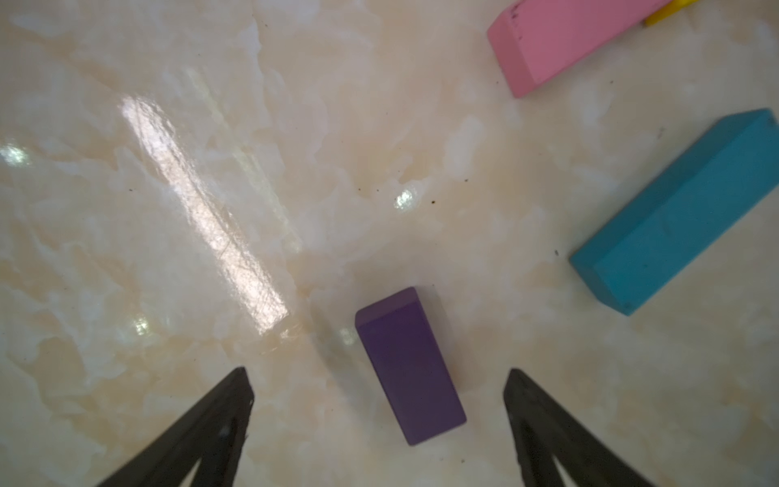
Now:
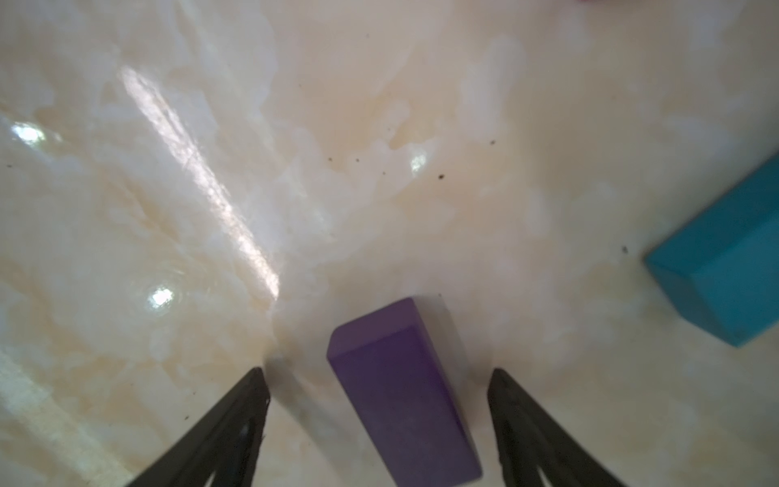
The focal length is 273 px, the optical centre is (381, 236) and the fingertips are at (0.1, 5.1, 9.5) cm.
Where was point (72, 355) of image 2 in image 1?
[149, 336]
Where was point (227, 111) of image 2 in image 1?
[291, 157]
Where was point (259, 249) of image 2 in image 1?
[305, 251]
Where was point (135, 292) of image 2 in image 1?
[209, 285]
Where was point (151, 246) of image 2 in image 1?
[226, 249]
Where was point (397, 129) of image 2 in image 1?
[404, 171]
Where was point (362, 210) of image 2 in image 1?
[379, 224]
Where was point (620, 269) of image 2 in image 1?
[554, 266]
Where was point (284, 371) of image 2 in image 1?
[317, 346]
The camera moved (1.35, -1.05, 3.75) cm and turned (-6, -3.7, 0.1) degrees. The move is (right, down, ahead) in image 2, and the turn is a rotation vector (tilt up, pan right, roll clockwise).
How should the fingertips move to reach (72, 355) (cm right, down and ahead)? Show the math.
In image 1: (149, 336)
Lens distortion: small
Without the rotation = (149, 336) rotated by (6, 3.7, -0.1) degrees = (184, 301)
Disparity in x = 184 - 72 = 112 px
Pixels from centre = 184 - 381 = -197 px
Depth = (focal length * move right - pixels from centre * move ahead) / disparity = (273 * 1.35 - (-197) * 3.75) / 112 = (368.55 - (-738.75)) / 112 = 1107.3 / 112 = 9.9 cm
Right of the camera ~ -11.3 cm
Down from the camera ~ 4.1 cm
Offset = (right, down, depth) - fingertips = (-11.3, 4.1, 9.9) - (0.1, 5.1, 9.5) = (-11.4, -1.0, 0.4) cm
Would closing now pinch that exact spot? no
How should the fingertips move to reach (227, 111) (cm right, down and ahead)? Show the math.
In image 1: (291, 157)
Lens distortion: small
Without the rotation = (291, 157) rotated by (6, 3.7, -0.1) degrees = (307, 127)
Disparity in x = 307 - 227 = 80 px
Pixels from centre = 307 - 381 = -74 px
Depth = (focal length * move right - pixels from centre * move ahead) / disparity = (273 * 1.35 - (-74) * 3.75) / 80 = (368.55 - (-277.5)) / 80 = 646.05 / 80 = 8.1 cm
Right of the camera ~ -4.6 cm
Down from the camera ~ -3.4 cm
Offset = (right, down, depth) - fingertips = (-4.6, -3.4, 8.1) - (0.1, 5.1, 9.5) = (-4.7, -8.5, -1.4) cm
Would closing now pinch that exact spot? no
